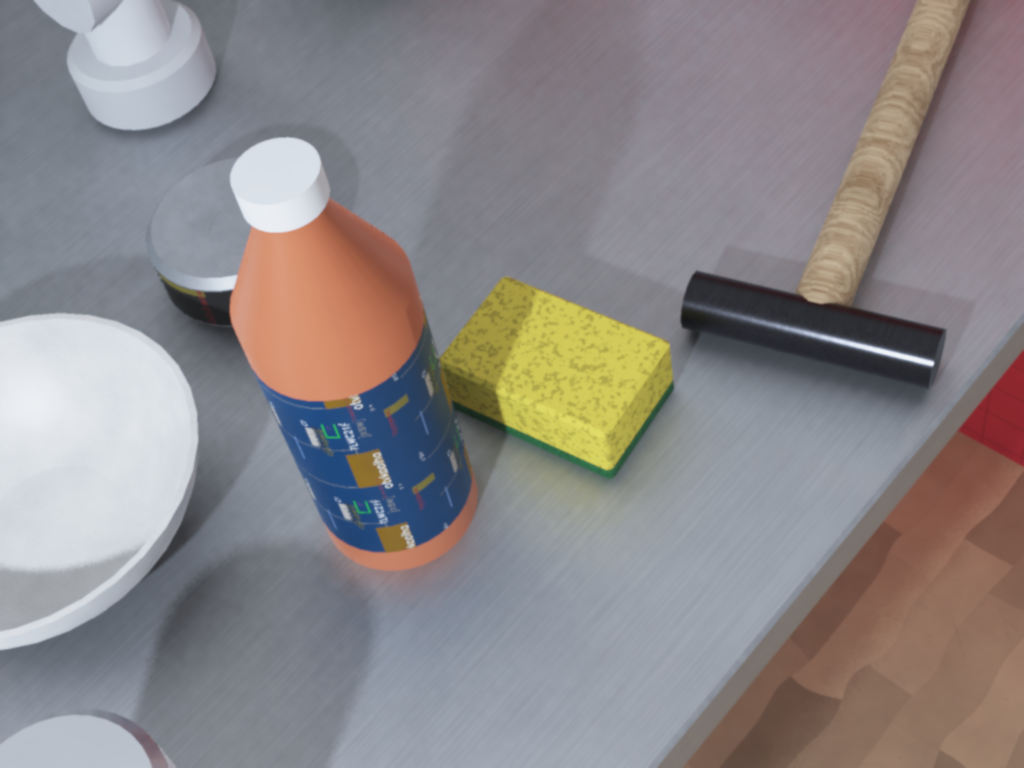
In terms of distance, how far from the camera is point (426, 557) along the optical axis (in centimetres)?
64.5

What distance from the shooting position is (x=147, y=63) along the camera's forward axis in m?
0.810

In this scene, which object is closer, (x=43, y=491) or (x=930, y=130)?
(x=43, y=491)

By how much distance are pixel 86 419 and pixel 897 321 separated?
1.183 feet

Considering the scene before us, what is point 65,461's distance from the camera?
27.63 inches

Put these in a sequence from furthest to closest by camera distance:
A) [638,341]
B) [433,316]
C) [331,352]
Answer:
[433,316], [638,341], [331,352]

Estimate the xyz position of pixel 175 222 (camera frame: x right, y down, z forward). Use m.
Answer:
(-0.160, -0.077, 0.738)

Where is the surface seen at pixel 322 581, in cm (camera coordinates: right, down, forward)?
(-7.9, 8.3, 65.0)

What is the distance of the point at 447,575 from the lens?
2.111 feet

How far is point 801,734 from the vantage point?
136.7 cm

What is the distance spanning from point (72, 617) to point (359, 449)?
13.3 centimetres

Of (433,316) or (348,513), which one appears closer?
(348,513)

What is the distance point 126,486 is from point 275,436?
0.069m

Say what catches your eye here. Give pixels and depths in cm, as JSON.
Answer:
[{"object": "hammer", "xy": [849, 238], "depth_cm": 68.6}, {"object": "bottle", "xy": [348, 364], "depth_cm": 53.7}]

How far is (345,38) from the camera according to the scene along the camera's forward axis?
853 millimetres

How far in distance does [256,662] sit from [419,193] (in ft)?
0.850

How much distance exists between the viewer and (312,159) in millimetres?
506

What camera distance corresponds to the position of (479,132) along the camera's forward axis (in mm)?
795
